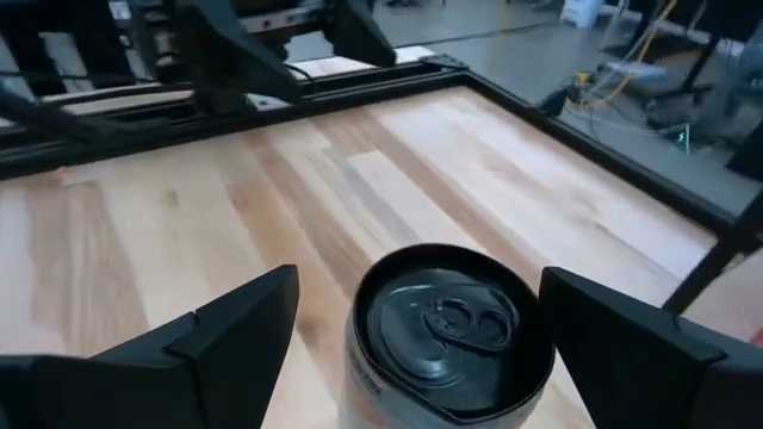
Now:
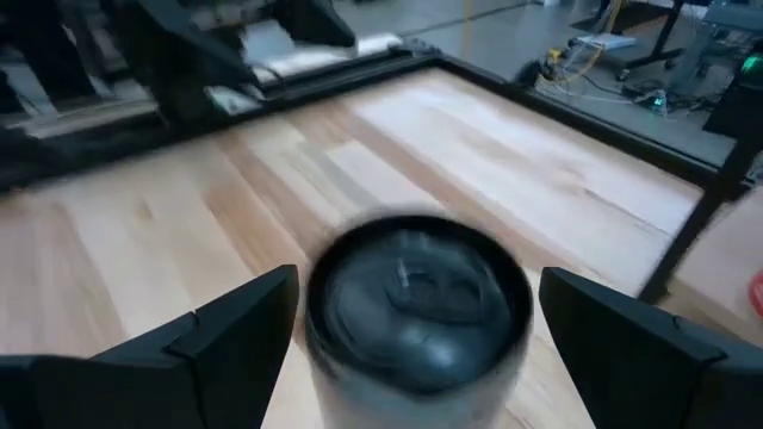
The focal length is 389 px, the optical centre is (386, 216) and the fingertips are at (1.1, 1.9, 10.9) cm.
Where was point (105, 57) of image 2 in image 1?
[159, 53]
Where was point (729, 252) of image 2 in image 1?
[735, 304]
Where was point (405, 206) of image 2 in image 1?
[421, 221]
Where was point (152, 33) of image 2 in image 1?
[205, 36]
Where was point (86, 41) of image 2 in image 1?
[143, 35]
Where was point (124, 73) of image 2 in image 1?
[171, 67]
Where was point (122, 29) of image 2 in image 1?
[178, 27]
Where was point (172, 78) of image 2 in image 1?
[217, 77]
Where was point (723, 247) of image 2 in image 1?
[729, 298]
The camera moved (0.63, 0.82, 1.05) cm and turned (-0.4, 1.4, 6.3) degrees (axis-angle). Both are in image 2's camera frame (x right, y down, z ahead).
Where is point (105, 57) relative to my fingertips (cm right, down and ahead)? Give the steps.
Match in image 1: (159, 53)
Lens distortion: small
With the camera's turn undone = (159, 53) rotated by (0.4, -1.4, -6.3) degrees = (128, 74)
Disparity in x = 128 − 105 = 23 px
Pixels from centre = 128 − 386 = -258 px
Depth = (focal length × move right − pixels from centre × move ahead) ÷ disparity = (389 × 0.63 − (-258) × 1.05) ÷ 23 = (245.07 − (-270.9)) ÷ 23 = 515.97 ÷ 23 = 22.4 cm
Right of the camera ≈ -16.4 cm
Down from the camera ≈ -9.2 cm
From the fingertips = (right, down, depth) − fingertips = (-16.4, -9.2, 22.4) − (1.1, 1.9, 10.9) = (-17.5, -11.1, 11.5) cm
Is that point where the fingertips would close? no
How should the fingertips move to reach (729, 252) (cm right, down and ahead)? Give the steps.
Match in image 1: (735, 304)
Lens distortion: small, but there's too little parallax to triangulate reliably
Estimated depth ≈ 24.0 cm
Right of the camera ≈ 21.4 cm
Down from the camera ≈ 2.2 cm
From the fingertips = (right, down, depth) − fingertips = (21.4, 2.2, 24.0) − (1.1, 1.9, 10.9) = (20.3, 0.3, 13.1) cm
Is that point where the fingertips would close? no
